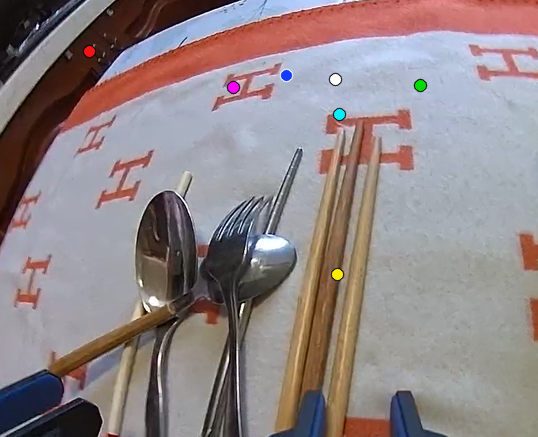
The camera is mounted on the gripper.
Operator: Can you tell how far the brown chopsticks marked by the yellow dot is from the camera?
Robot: Approximately 0.147 m.
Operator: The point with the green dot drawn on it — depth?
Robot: Roughly 0.195 m.
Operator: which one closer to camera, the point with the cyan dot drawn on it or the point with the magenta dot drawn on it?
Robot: Should be the point with the cyan dot drawn on it.
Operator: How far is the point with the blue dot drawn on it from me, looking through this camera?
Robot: The camera is 0.251 m from the point with the blue dot drawn on it.
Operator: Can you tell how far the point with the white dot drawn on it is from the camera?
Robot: The camera is 0.226 m from the point with the white dot drawn on it.
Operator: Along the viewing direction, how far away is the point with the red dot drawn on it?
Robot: I'd say 0.542 m.
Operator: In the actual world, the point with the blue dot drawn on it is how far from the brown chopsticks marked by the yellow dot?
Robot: Somewhere around 0.161 m.
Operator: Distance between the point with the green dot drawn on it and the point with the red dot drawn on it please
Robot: Around 0.562 m, point to point.
